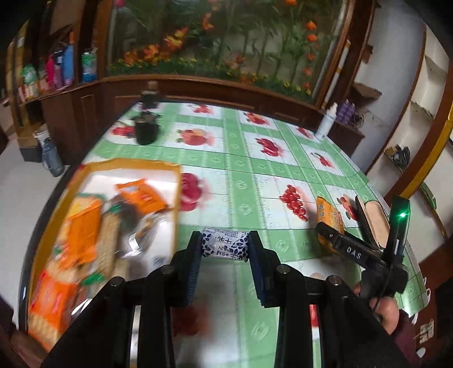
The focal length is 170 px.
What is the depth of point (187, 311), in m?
0.165
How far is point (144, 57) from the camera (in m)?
0.865
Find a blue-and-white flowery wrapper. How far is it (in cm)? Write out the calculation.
Location: (230, 244)
Edges: (224, 258), (226, 230)
Apparent size = sqrt((226 - 224)^2 + (258 - 230)^2) = 28 px
Physical size ≈ 2.0 cm
Distance from the camera = focal length * physical size / apparent size = 170 * 2.0 / 28 = 12.1 cm
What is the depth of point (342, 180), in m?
0.454
